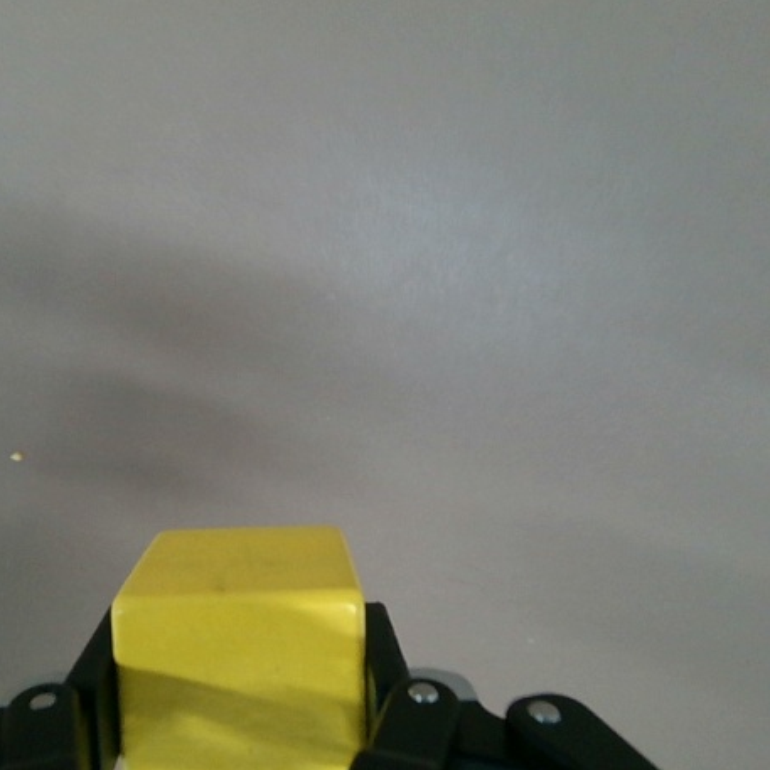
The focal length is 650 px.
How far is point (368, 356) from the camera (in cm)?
34.0
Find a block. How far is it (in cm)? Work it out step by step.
Pixel: (240, 622)
Edge pixels: (118, 663), (363, 663)
Size in the image = 363 - 118 = 245 px
True size ≈ 4.8 cm
Depth = focal length * true size / size in the image = 650 * 4.8 / 245 = 12.7 cm
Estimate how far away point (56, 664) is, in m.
0.39
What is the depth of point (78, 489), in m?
0.36
